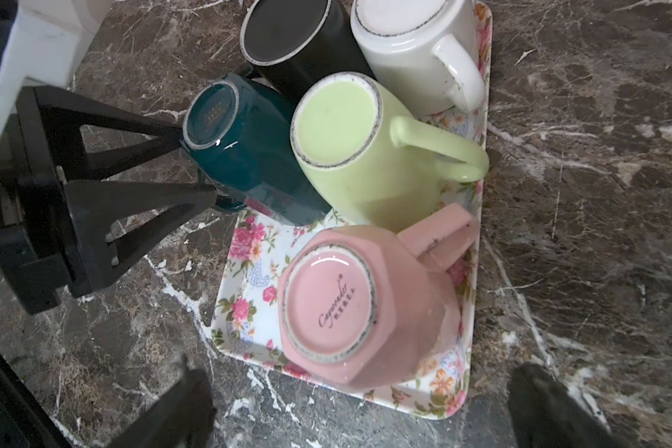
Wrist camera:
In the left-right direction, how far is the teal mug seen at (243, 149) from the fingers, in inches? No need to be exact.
left: 3
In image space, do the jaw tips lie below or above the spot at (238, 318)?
below
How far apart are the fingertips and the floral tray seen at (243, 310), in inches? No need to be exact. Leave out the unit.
9
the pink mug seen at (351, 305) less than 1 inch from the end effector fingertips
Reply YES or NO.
NO
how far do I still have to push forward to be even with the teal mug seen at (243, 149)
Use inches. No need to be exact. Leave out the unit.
6
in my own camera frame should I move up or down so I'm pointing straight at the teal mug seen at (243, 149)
up
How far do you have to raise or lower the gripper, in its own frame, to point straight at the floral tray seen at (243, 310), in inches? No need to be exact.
down: 5
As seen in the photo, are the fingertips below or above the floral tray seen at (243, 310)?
below
